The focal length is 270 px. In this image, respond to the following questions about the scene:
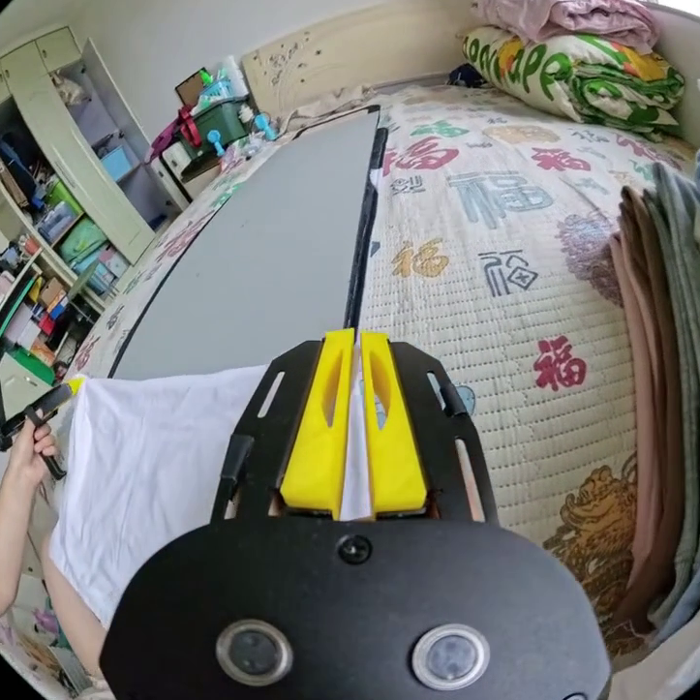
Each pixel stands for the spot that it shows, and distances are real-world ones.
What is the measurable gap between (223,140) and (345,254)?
220.0cm

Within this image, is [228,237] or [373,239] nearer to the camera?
[373,239]

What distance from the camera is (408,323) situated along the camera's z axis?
28.6cm

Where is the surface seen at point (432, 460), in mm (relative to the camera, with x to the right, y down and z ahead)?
(22, 29, 67)

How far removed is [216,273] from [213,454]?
344 millimetres

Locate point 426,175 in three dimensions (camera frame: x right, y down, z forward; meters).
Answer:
(0.149, -0.340, 0.453)

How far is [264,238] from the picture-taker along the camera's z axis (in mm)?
468

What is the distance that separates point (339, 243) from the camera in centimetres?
38.0

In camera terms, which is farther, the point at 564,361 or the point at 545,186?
the point at 545,186

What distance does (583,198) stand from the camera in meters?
0.301

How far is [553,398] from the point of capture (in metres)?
0.194

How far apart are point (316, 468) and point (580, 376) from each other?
0.251 metres

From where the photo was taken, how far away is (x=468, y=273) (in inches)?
11.57

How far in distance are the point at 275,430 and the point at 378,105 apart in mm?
1673

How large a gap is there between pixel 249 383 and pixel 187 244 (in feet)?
2.244

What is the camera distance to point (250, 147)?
1.327 metres

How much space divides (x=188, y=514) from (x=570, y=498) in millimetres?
354

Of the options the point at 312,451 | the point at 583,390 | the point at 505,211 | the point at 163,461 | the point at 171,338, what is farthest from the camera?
the point at 171,338

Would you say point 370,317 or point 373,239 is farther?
point 373,239

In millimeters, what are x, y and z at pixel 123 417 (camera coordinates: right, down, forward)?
(-371, 114, 347)

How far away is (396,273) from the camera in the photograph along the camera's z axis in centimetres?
32.9

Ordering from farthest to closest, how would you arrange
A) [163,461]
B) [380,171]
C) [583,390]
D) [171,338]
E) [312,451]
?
1. [380,171]
2. [171,338]
3. [163,461]
4. [583,390]
5. [312,451]

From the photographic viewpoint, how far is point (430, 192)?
41.3 cm
